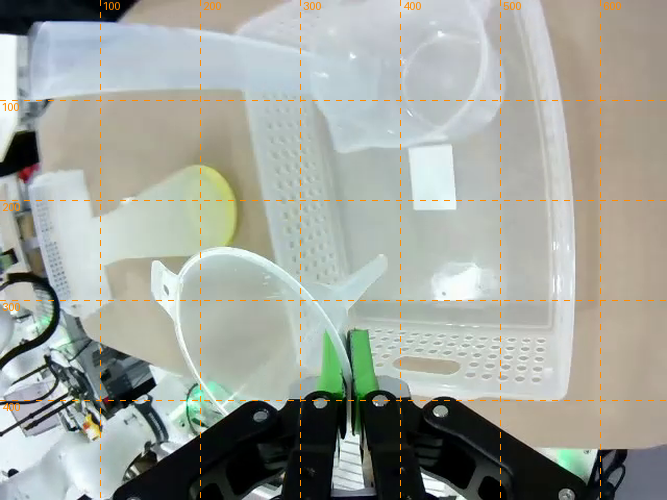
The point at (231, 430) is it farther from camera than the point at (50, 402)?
nope
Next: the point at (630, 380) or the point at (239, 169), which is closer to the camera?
point at (630, 380)
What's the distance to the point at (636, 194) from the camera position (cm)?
20.9
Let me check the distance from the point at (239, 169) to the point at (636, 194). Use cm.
37.3
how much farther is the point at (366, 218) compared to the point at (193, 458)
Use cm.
25.1
